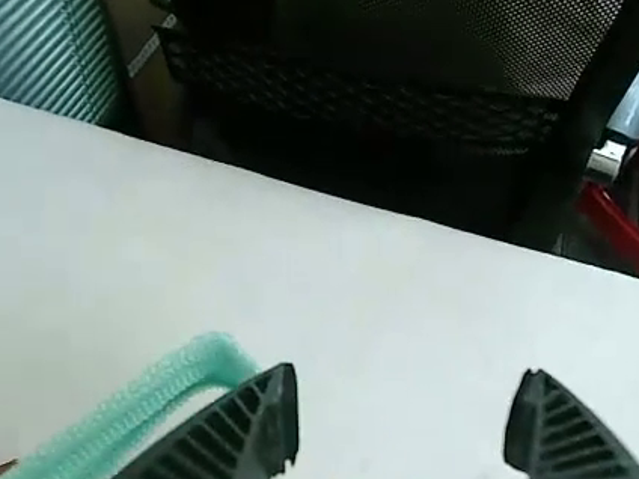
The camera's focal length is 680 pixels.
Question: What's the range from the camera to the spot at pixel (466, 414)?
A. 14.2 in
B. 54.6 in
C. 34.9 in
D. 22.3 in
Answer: A

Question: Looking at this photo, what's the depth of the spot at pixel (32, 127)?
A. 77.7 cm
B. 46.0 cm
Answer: B

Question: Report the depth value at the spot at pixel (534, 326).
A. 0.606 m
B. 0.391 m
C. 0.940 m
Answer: B

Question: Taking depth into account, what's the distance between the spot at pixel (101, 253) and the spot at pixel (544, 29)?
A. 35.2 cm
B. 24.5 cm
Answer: A

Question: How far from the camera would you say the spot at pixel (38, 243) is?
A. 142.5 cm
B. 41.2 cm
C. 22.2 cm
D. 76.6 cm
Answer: B

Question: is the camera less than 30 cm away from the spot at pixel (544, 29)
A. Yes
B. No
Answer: B

